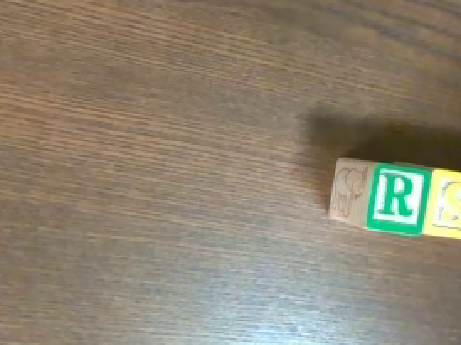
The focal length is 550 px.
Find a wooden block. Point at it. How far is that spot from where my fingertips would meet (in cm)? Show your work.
Where the fingertips would meet: at (160, 318), depth ≈ 9.5 cm
Wooden block: at (354, 175), depth ≈ 25.1 cm
Forward = object depth − fingertip depth = 25.1 − 9.5 = 15.6 cm
Right of the fingertips ≈ 8.7 cm
Down from the fingertips ≈ -1.1 cm
Straight-line distance = √(forward² + right² + down²) = √(15.6² + 8.7² + (-1.1)²) = 17.9 cm
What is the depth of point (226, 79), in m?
0.254
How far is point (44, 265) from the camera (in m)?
0.238
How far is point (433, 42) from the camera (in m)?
0.279
